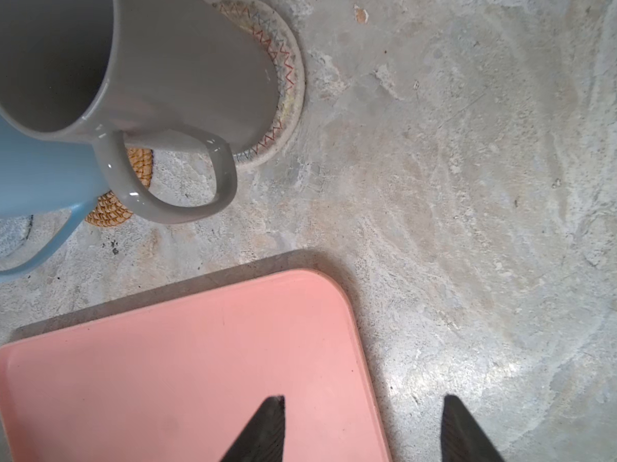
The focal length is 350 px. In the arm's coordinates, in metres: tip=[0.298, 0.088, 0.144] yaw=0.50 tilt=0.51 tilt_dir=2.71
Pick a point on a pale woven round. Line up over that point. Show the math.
Pale woven round: at (293, 69)
Where the gripper would land: (417, 290)
Gap right in the picture ≈ -0.078 m
Gap up in the picture ≈ 0.133 m
Picture right, in the arm's axes = (cos(yaw), sin(yaw)) = (cos(0.50), sin(0.50)) = (0.878, 0.479)
Picture up, in the arm's axes = (-sin(yaw), cos(yaw)) = (-0.479, 0.878)
Move = gap right × picture right + gap up × picture up = -0.078 × (0.878, 0.479) + 0.133 × (-0.479, 0.878) = (-0.132, 0.079) m
New position = tip + move = (0.298, 0.088) + (-0.132, 0.079) = (0.166, 0.167) m
Length of the move = √((-0.132)² + 0.079²) = 0.154 m
Lined up already (within 0.02 m)? 0.154 ≥ 0.02, so no
